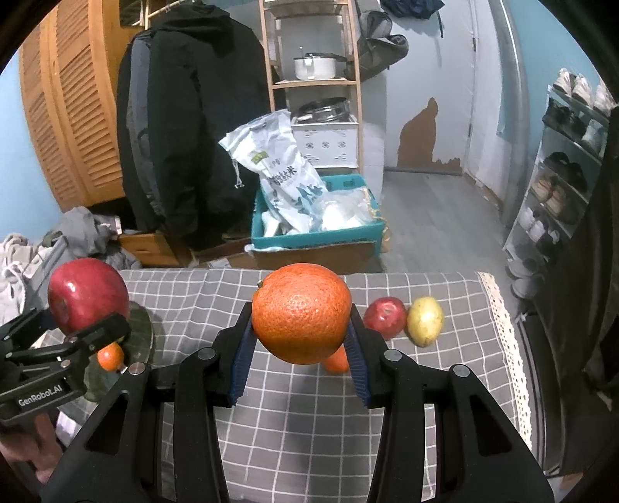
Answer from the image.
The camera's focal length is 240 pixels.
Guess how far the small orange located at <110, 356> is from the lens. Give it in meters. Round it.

0.31 meters.

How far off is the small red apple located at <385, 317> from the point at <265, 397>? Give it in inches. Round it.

9 inches.

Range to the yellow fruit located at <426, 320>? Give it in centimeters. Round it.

31 centimeters.

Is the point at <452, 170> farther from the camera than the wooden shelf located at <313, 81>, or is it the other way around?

The point at <452, 170>.

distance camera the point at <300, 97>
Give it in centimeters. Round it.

90 centimeters.

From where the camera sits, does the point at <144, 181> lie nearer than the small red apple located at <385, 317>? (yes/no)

No.

